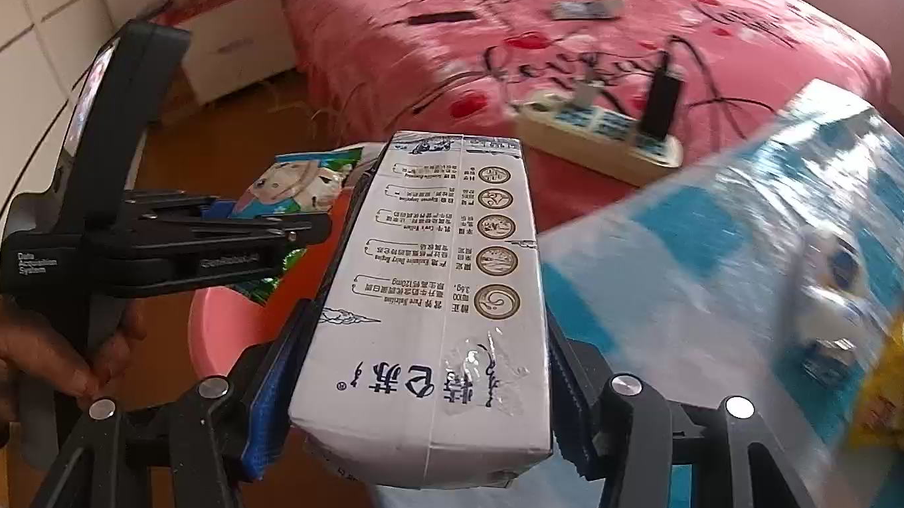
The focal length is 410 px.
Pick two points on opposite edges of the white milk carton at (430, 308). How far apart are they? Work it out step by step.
True size ≈ 5.2 cm
Opposite edges: (322, 311), (543, 306)
Apparent size = sqrt((543 - 322)^2 + (311 - 306)^2) = 221 px
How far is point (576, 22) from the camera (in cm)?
69.2
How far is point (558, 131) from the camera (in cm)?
37.2
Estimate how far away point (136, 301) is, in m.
0.145
